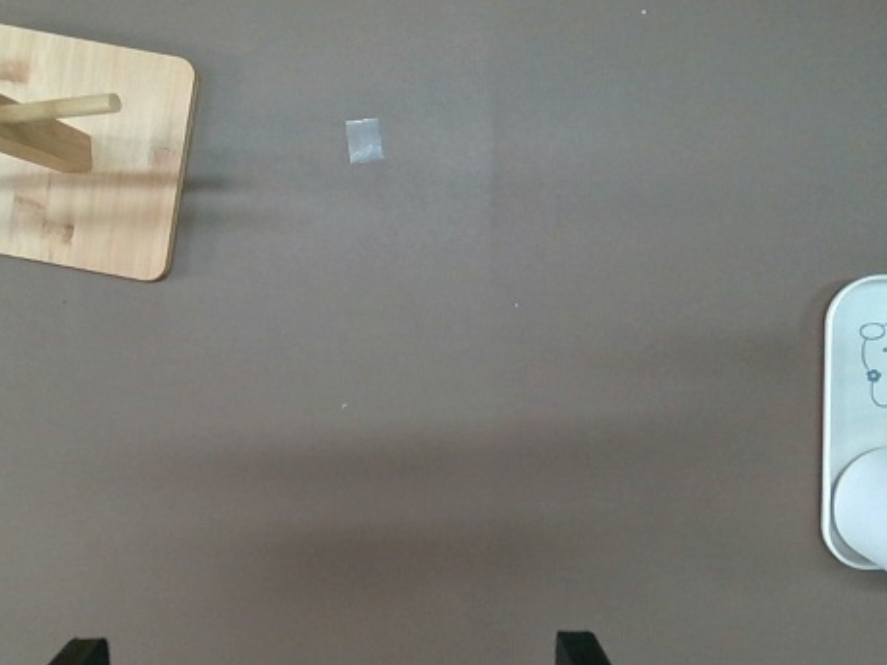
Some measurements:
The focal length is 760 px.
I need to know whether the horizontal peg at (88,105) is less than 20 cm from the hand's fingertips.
no

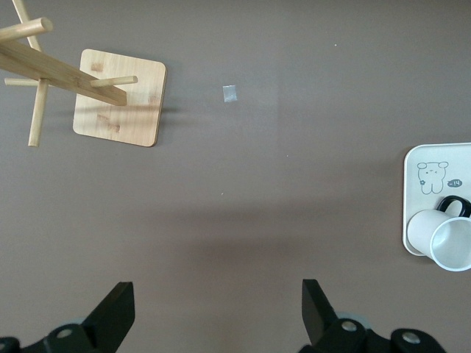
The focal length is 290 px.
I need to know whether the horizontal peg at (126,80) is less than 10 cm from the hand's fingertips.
no

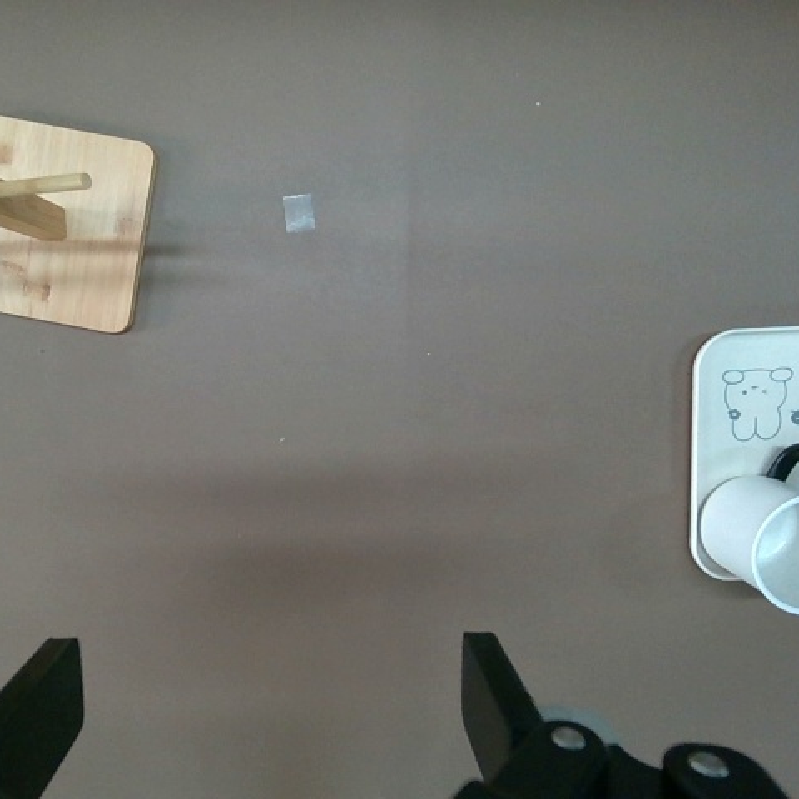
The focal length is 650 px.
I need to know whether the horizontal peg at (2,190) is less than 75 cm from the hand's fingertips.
yes

